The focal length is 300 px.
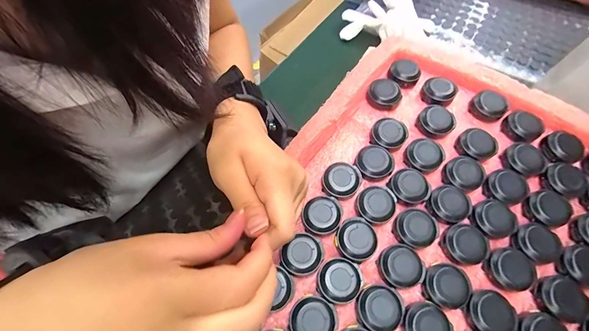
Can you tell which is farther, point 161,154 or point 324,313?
point 161,154

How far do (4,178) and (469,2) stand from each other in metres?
0.55

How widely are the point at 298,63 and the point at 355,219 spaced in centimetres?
26.7

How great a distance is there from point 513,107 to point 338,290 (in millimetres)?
232

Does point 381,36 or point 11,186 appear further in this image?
point 381,36

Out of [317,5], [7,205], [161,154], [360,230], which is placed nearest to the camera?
[7,205]

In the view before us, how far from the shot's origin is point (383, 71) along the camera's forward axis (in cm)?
28.8

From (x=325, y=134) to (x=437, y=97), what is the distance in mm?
108

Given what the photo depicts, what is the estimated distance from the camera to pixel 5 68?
0.13 m

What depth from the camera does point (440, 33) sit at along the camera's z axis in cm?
39.6

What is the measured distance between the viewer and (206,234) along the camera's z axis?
0.535ft

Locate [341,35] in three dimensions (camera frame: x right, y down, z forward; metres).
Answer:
(0.065, -0.177, 0.408)

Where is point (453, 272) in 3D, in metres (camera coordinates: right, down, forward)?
(0.108, 0.073, 0.203)

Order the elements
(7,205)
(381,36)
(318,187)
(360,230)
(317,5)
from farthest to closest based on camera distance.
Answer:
(317,5), (381,36), (318,187), (360,230), (7,205)

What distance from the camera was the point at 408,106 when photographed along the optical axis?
27.9 cm

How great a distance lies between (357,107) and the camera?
0.27 metres

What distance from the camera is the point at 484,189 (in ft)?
0.78

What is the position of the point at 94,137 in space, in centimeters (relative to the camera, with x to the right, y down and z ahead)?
(-11.8, -1.6, 17.7)

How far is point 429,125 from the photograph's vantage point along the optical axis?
0.25m

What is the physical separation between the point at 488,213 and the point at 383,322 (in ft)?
0.37

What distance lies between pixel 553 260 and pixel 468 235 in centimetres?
6.1

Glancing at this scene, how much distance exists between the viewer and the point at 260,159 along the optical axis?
18.2 cm
